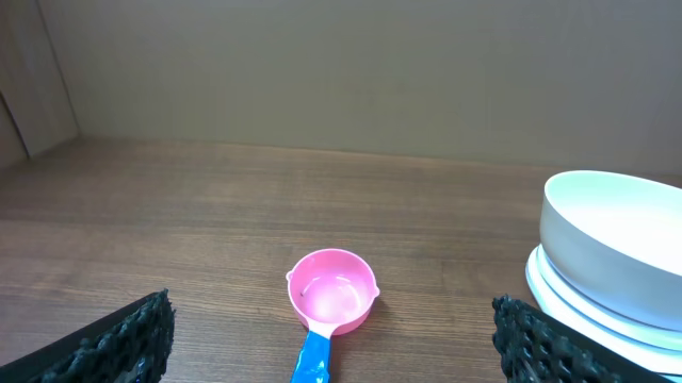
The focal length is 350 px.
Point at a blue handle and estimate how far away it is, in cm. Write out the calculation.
Pixel: (311, 367)
Edges: (299, 356), (330, 358)
Apparent span = √((330 - 299)² + (358 - 356)²) = 31 px
Real span ≈ 2.2 cm
Depth = focal length · real span / apparent span = 350 · 2.2 / 31 = 24.8 cm
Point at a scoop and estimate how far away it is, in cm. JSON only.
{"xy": [333, 281], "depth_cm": 32.6}
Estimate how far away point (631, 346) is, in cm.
26.4
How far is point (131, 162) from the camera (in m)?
0.557
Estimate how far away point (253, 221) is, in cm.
42.9
